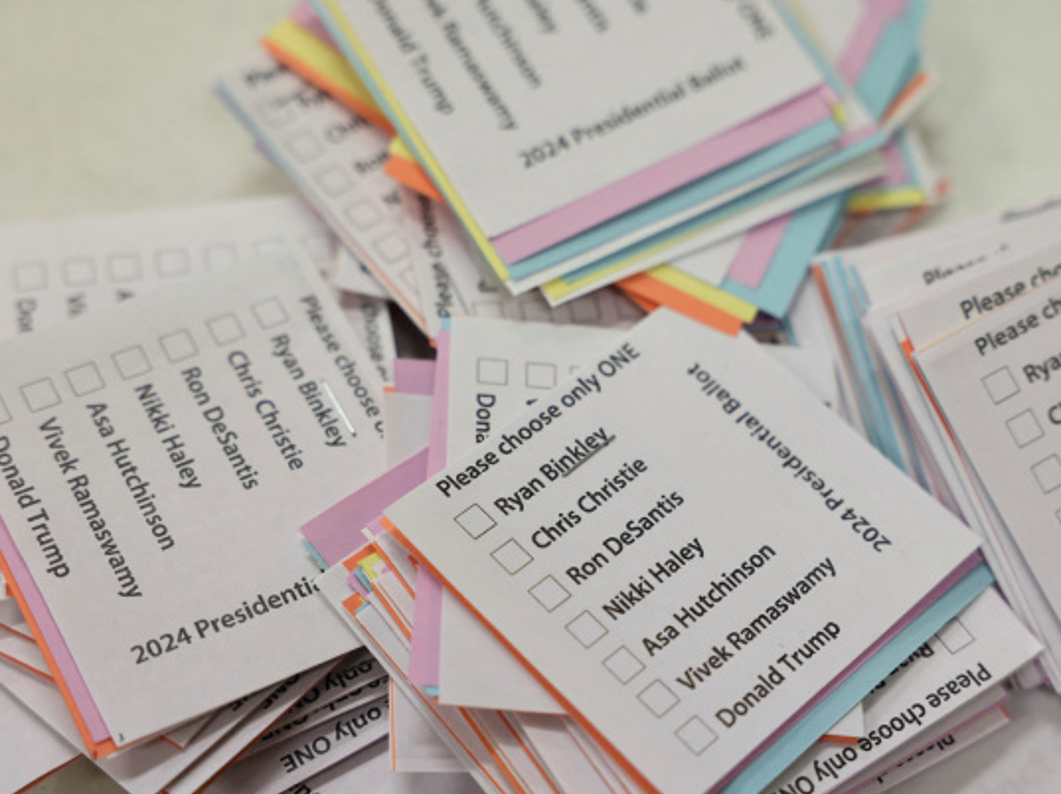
Operator: From the camera, how far is the folded paper slip located at x=672, y=552?
Robot: 0.322 m
